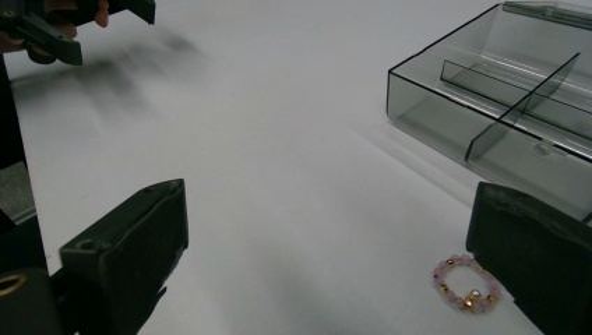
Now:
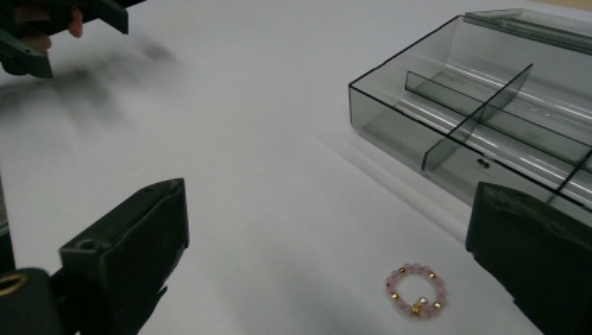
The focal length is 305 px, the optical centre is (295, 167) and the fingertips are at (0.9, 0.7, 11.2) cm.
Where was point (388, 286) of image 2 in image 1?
[436, 278]
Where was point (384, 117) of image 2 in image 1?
[425, 105]
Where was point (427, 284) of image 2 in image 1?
[478, 276]
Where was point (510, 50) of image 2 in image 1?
[553, 40]
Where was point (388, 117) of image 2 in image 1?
[430, 104]
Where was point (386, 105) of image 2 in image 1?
[430, 90]
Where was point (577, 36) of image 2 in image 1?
out of view
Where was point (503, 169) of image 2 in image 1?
[567, 155]
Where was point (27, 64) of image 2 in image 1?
[59, 50]
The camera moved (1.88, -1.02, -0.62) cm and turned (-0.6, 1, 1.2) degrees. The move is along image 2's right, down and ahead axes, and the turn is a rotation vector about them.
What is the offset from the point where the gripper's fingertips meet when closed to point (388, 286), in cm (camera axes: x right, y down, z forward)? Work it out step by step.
In image 1: (436, 278)
Lens distortion: small
Without the rotation = (436, 278) rotated by (0.6, -1, -1.2) degrees = (431, 271)
Shift in x = 431 - 388 = 43 px
Pixels from centre = 431 - 295 = 136 px
Depth = (focal length · move right - pixels from centre · move ahead) / shift = (305 · 1.88 - 136 · (-0.62)) / 43 = (573.4 - (-84.32)) / 43 = 657.72 / 43 = 15.3 cm
Right of the camera = (x - centre x) · depth / focal length = (388 - 295) · 15.3 / 305 = 4.7 cm
Down from the camera = (y - centre y) · depth / focal length = (286 - 167) · 15.3 / 305 = 6.0 cm
From the fingertips = (right, down, depth) - fingertips = (4.7, 6.0, 15.3) - (0.9, 0.7, 11.2) = (3.8, 5.3, 4.1) cm
Between the fingers? no
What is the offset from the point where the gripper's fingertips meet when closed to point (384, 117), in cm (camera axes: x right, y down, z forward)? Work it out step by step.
In image 1: (425, 105)
Lens distortion: small
Without the rotation = (425, 105) rotated by (0.6, -1, -1.2) degrees = (418, 99)
Shift in x = 418 - 384 = 34 px
Pixels from centre = 418 - 295 = 123 px
Depth = (focal length · move right - pixels from centre · move ahead) / shift = (305 · 1.88 - 123 · (-0.62)) / 34 = (573.4 - (-76.26)) / 34 = 649.66 / 34 = 19.1 cm
Right of the camera = (x - centre x) · depth / focal length = (384 - 295) · 19.1 / 305 = 5.6 cm
Down from the camera = (y - centre y) · depth / focal length = (117 - 167) · 19.1 / 305 = -3.1 cm
From the fingertips = (right, down, depth) - fingertips = (5.6, -3.1, 19.1) - (0.9, 0.7, 11.2) = (4.7, -3.8, 7.9) cm
Between the fingers? no
